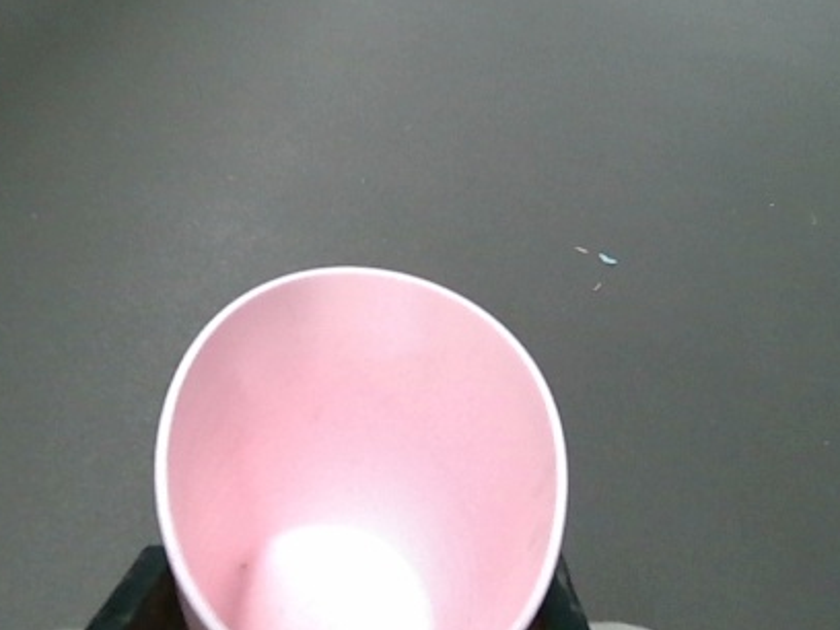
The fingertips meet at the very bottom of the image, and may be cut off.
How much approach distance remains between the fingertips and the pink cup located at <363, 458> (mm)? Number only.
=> 19
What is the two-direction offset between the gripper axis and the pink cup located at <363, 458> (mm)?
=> 1 right, 28 up
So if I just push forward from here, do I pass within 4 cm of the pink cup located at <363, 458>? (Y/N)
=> Y
